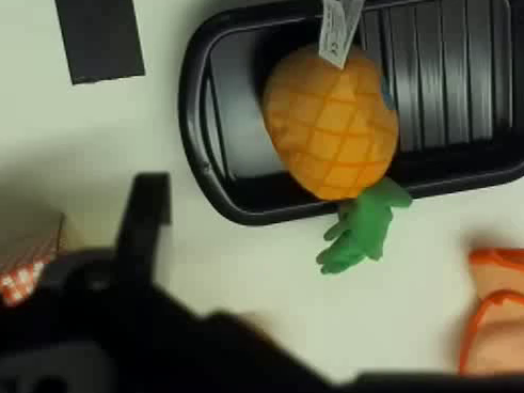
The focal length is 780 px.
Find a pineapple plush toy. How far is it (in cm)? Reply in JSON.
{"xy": [328, 115], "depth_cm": 46.6}
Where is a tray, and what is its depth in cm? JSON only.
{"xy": [460, 33], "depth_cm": 53.4}
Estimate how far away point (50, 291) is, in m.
0.117
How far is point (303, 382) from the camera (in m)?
0.088
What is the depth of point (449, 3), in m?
0.528
